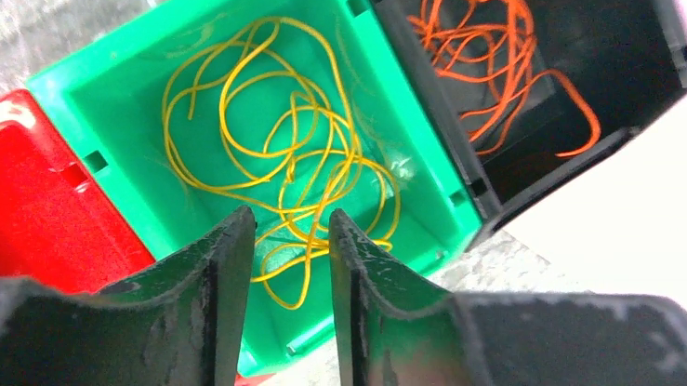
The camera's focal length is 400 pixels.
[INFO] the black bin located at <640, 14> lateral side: right
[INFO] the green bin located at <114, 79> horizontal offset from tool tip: left 7.0 centimetres
